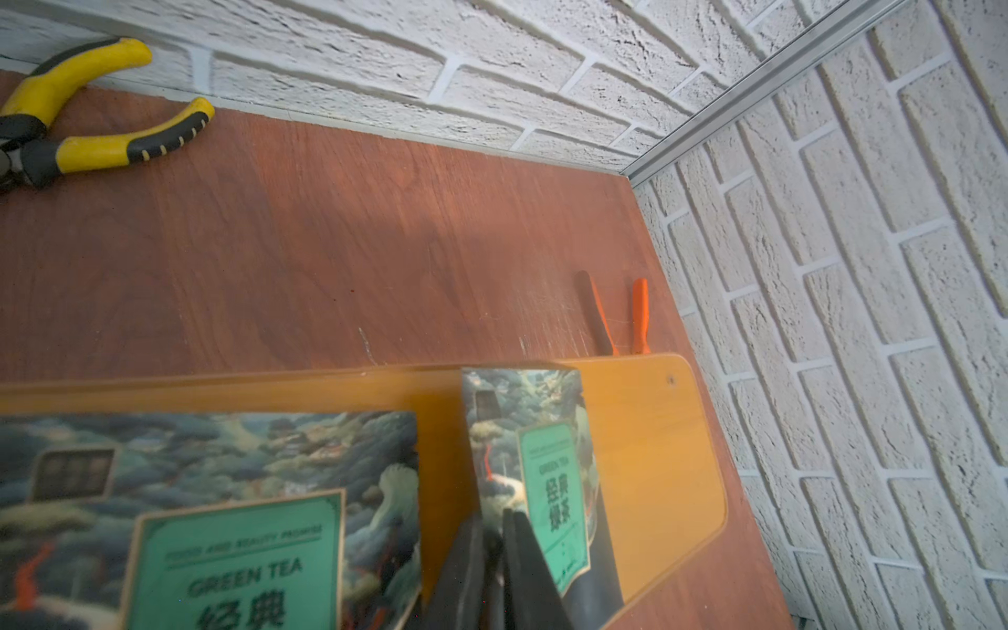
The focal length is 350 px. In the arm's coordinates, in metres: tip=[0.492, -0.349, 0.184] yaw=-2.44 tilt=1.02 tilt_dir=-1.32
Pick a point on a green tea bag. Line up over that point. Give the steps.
Green tea bag: pixel (537, 469)
Where the gripper would land: (460, 520)
Error right in the picture ≈ 0.013 m
Error up in the picture ≈ 0.012 m
Picture right, in the arm's axes = (cos(yaw), sin(yaw)) = (cos(-2.44), sin(-2.44)) = (-0.764, -0.645)
Picture up, in the arm's axes = (-sin(yaw), cos(yaw)) = (0.645, -0.764)
Move = error right × picture right + error up × picture up = 0.013 × (-0.764, -0.645) + 0.012 × (0.645, -0.764) = (-0.002, -0.018) m
Goal = tip + move = (0.492, -0.349) + (-0.002, -0.018) = (0.490, -0.367) m
Distance to move = √((-0.002)² + (-0.018)²) = 0.018 m
Lined up before moving (within 0.02 m)? 0.018 < 0.02, so yes
